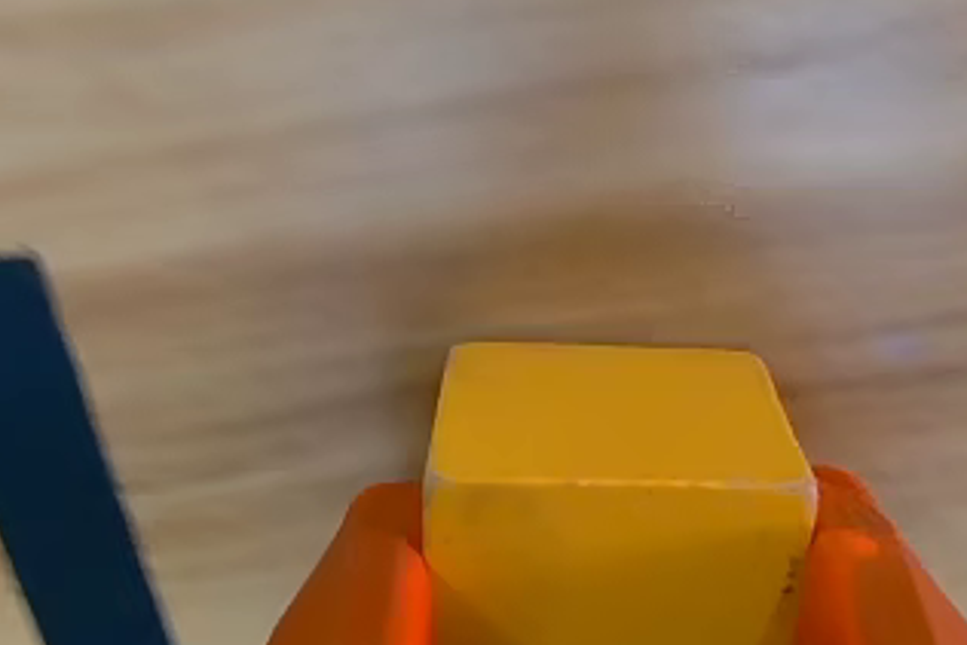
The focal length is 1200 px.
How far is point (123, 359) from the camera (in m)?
0.155
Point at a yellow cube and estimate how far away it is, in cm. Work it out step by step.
Pixel: (619, 490)
Edges: (431, 567), (798, 580)
Span in pixels = √((798 − 431)² + (580 − 567)²) = 367 px
Actual span ≈ 3.8 cm
Distance from the camera = focal length × actual span / span in pixels = 1200 × 3.8 / 367 = 12.4 cm
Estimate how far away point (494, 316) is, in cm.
15.2
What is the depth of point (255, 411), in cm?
15.8
